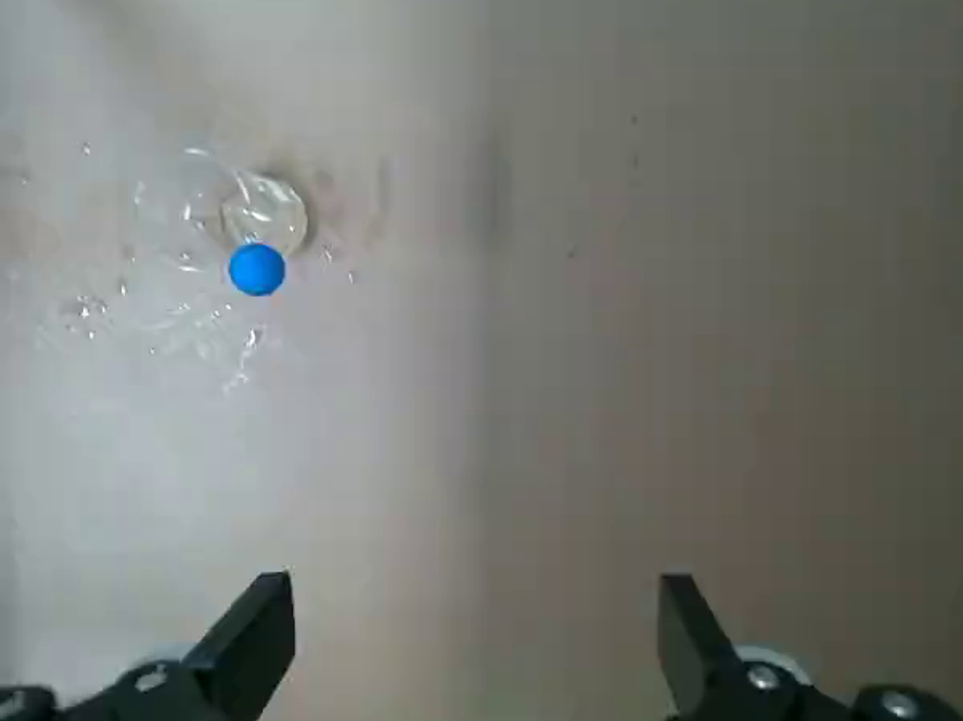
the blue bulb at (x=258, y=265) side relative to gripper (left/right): Left.
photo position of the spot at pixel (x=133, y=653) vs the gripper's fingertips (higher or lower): Lower.
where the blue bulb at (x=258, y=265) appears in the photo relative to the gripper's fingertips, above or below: Above.
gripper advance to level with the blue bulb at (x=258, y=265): 10 in.
